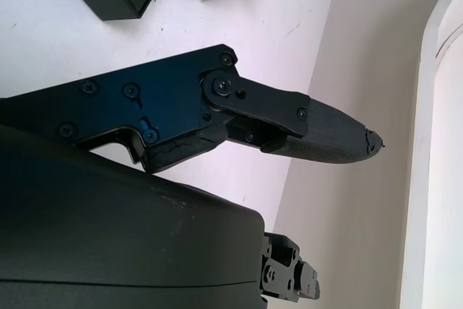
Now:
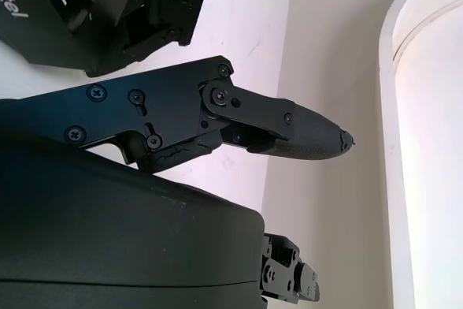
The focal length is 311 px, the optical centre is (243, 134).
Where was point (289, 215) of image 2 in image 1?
[310, 196]
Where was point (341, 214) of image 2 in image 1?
[362, 202]
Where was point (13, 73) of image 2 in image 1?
[83, 32]
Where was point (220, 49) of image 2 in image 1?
[260, 27]
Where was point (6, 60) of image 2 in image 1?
[79, 20]
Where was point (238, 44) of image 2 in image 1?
[277, 24]
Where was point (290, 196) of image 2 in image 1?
[314, 179]
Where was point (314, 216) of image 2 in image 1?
[335, 200]
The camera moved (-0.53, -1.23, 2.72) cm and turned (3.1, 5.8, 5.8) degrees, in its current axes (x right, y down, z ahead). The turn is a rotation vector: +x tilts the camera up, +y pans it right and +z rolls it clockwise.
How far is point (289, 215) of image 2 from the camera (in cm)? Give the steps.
Same point in image 1: (310, 196)
Lens distortion: small
Corrected for the turn = (310, 196) rotated by (-3.1, -5.8, -5.8) degrees = (285, 207)
Shift in y = 207 - 215 = -8 px, too small to triangulate
Depth by eye ≈ 73.9 cm
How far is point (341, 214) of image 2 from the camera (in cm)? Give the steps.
Same point in image 1: (362, 202)
Lens distortion: small
Corrected for the turn = (362, 202) rotated by (-3.1, -5.8, -5.8) degrees = (335, 207)
Shift in y = 207 - 214 = -7 px, too small to triangulate
Depth by eye ≈ 72.0 cm
